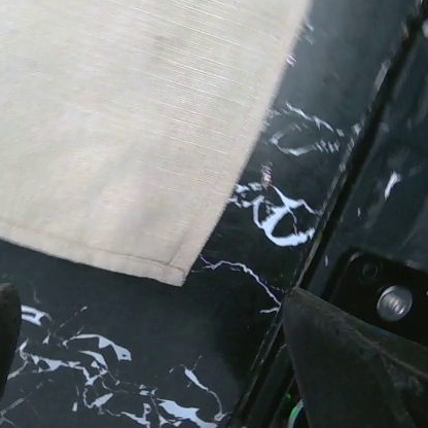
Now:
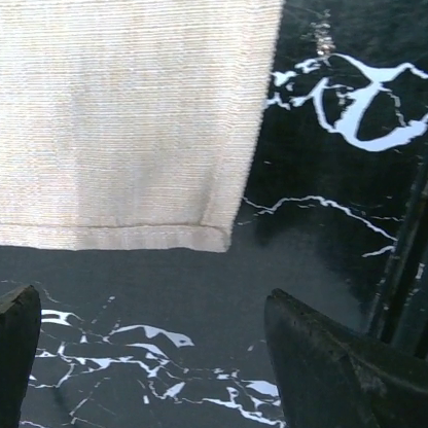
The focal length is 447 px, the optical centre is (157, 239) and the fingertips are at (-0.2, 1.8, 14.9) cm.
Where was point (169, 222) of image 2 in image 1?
[149, 257]
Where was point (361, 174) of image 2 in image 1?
[269, 257]
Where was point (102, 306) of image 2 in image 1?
[74, 313]
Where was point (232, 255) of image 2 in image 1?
[181, 292]
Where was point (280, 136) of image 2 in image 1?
[231, 221]
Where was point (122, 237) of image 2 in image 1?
[113, 260]
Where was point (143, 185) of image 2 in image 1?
[140, 228]
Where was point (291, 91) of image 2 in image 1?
[244, 197]
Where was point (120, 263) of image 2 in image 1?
[102, 281]
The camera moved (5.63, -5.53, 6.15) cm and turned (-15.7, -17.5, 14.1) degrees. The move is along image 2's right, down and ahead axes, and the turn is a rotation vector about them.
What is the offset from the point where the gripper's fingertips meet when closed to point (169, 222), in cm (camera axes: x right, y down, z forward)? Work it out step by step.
Match in image 1: (149, 257)
Lens distortion: small
Without the rotation = (149, 257) rotated by (15.7, 17.5, -14.1) degrees = (279, 115)
Shift in x = 279 - 169 = 110 px
Pixels from centre = 279 - 157 = 122 px
Depth = (focal length × move right - pixels from centre × move ahead) / shift = (447 × 5.63 - 122 × 6.15) / 110 = (2516.61 - 750.3) / 110 = 1766.31 / 110 = 16.1 cm
Right of the camera = (x - centre x) × depth / focal length = (169 - 157) × 16.1 / 447 = 0.4 cm
Down from the camera = (y - centre y) × depth / focal length = (222 - 239) × 16.1 / 447 = -0.6 cm
From the fingertips = (right, down, depth) - fingertips = (0.4, -0.6, 16.1) - (-0.2, 1.8, 14.9) = (0.6, -2.4, 1.2) cm
Between the fingers? no
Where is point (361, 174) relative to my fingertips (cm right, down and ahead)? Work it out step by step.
Match in image 1: (269, 257)
Lens distortion: small
Without the rotation = (269, 257) rotated by (15.7, 17.5, -14.1) degrees = (424, 74)
Shift in y = 74 - 174 = -100 px
Pixels from centre = 74 - 239 = -165 px
Depth = (focal length × move down - pixels from centre × move ahead) / shift = (447 × (-5.53) - (-165) × 6.15) / (-100) = (-2471.91 - (-1014.75)) / (-100) = -1457.16 / (-100) = 14.6 cm
Right of the camera = (x - centre x) × depth / focal length = (361 - 157) × 14.6 / 447 = 6.7 cm
Down from the camera = (y - centre y) × depth / focal length = (174 - 239) × 14.6 / 447 = -2.1 cm
From the fingertips = (right, down, depth) - fingertips = (6.7, -2.1, 14.6) - (-0.2, 1.8, 14.9) = (6.9, -3.9, -0.3) cm
Between the fingers? no
